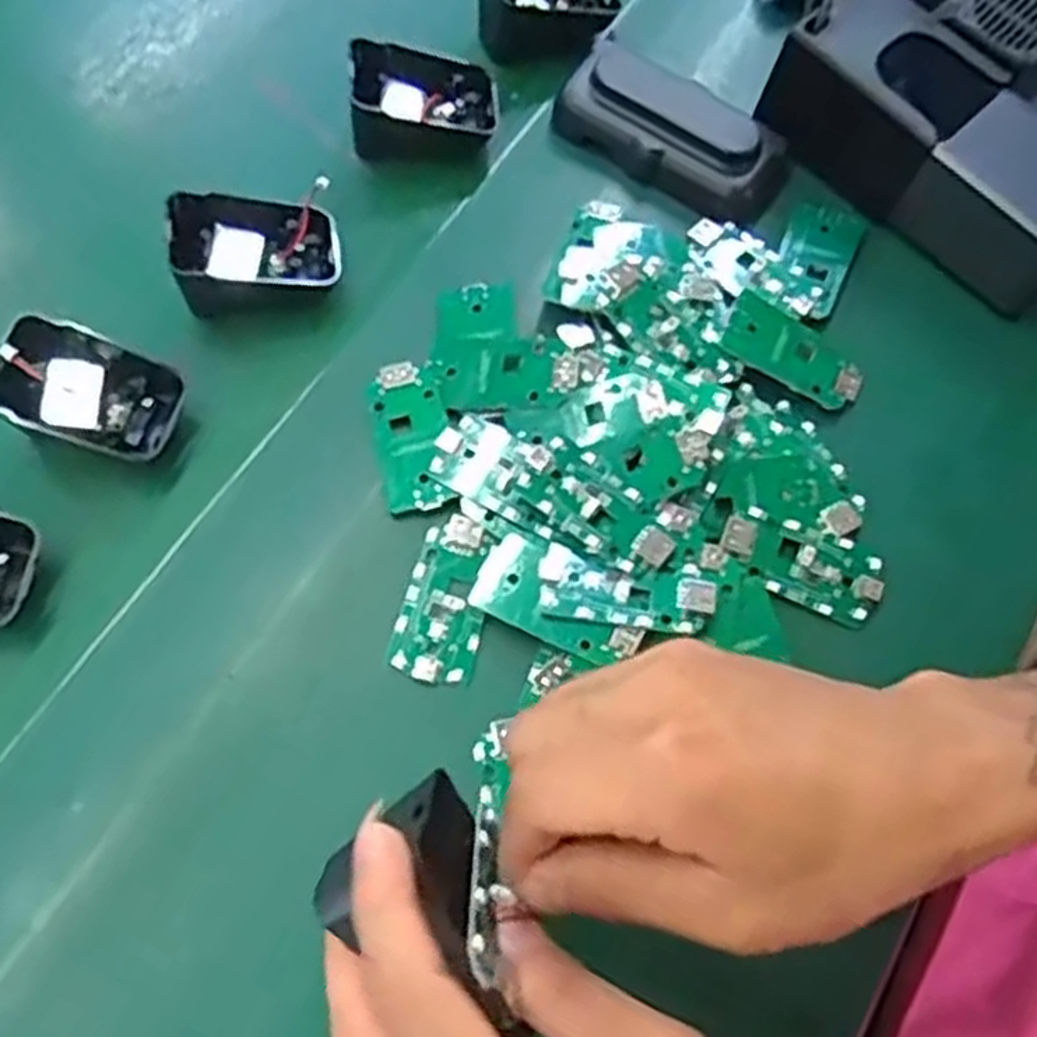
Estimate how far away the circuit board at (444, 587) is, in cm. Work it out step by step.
Edge pixels: (470, 516), (422, 684)
True span ≈ 6.6 cm
Apparent span = √((470 - 422)² + (684 - 516)²) = 175 px
Focal length ≈ 1000 px
Depth = focal length · true span / apparent span = 1000 · 6.6 / 175 = 37.7 cm
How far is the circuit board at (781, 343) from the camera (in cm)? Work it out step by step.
Edge pixels: (727, 317), (859, 394)
True span ≈ 6.4 cm
Apparent span = √((859 - 727)² + (394 - 317)²) = 153 px
Depth = focal length · true span / apparent span = 1000 · 6.4 / 153 = 41.8 cm
